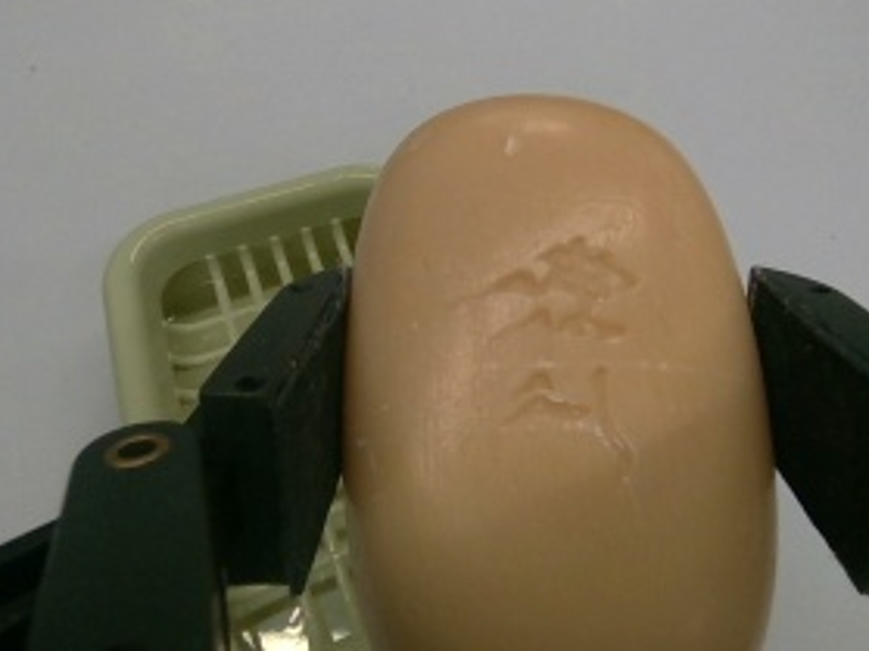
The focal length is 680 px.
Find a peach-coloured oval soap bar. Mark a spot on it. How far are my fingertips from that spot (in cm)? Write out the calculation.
Where the fingertips would meet: pixel (537, 322), depth: about 11.4 cm
Peach-coloured oval soap bar: pixel (559, 462), depth: about 7.3 cm
Forward = object depth - fingertip depth = 7.3 - 11.4 = -4.1 cm
Right of the fingertips: about -0.1 cm
Down from the fingertips: about 1.3 cm
Distance = sqrt(forward^2 + right^2 + down^2) = sqrt((-4.1)^2 + (-0.1)^2 + 1.3^2) = 4.3 cm
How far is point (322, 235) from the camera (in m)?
0.190
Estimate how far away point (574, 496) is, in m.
0.072
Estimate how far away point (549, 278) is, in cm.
8.2
